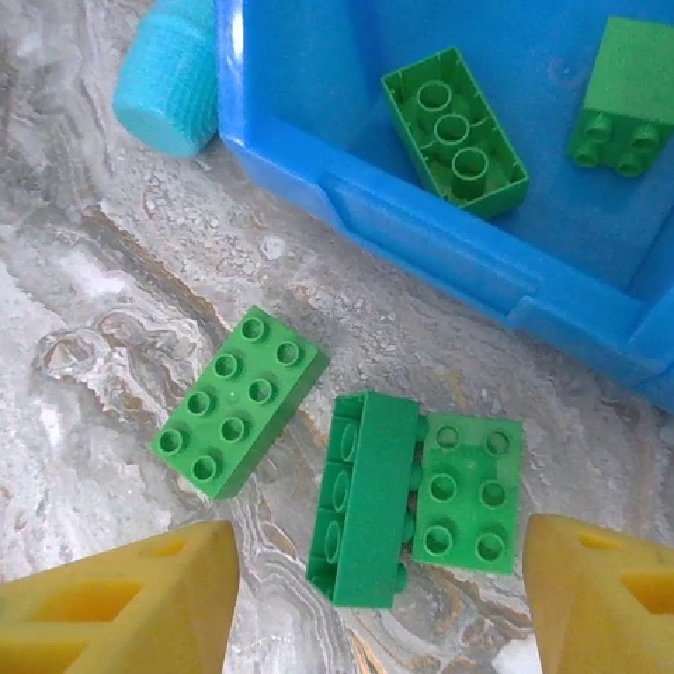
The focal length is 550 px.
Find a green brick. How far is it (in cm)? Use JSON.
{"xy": [465, 160], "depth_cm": 20.2}
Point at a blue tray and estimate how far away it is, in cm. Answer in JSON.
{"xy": [615, 267], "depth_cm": 20.2}
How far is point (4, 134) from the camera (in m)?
0.262
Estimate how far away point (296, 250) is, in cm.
22.6
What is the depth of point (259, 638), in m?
0.191
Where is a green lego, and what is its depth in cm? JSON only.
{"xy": [266, 368], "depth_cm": 19.5}
